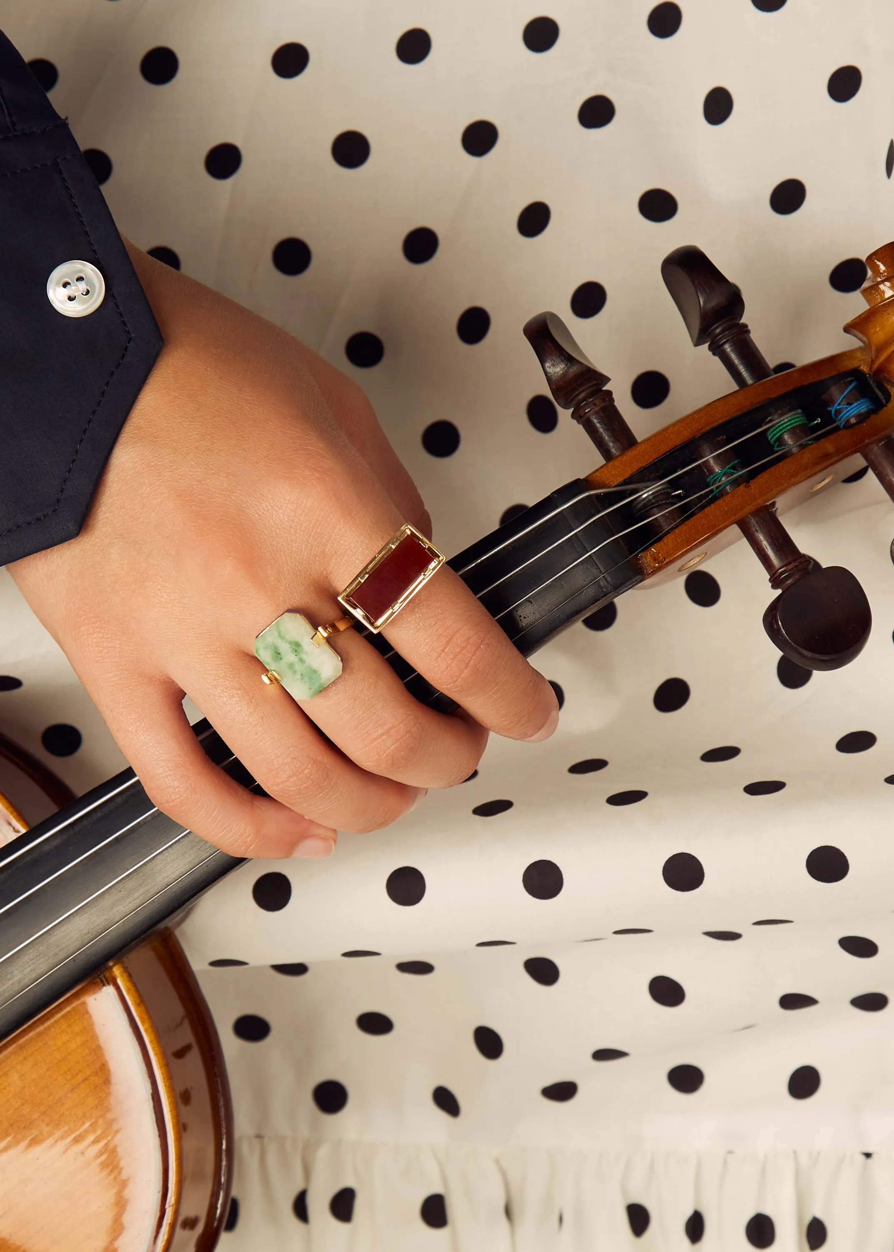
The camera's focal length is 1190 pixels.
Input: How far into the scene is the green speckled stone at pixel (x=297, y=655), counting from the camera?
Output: 207 mm
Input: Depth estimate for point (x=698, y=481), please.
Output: 228 mm
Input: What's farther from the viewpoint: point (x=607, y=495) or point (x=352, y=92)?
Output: point (x=352, y=92)
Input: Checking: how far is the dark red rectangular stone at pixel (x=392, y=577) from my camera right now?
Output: 208 mm
